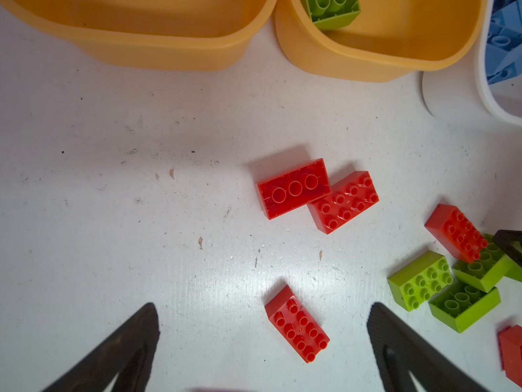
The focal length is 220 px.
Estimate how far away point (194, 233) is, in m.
0.202
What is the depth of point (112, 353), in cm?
6.8
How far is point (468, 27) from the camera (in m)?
0.175
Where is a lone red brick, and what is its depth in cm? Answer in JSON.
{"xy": [297, 324], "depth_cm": 21.1}
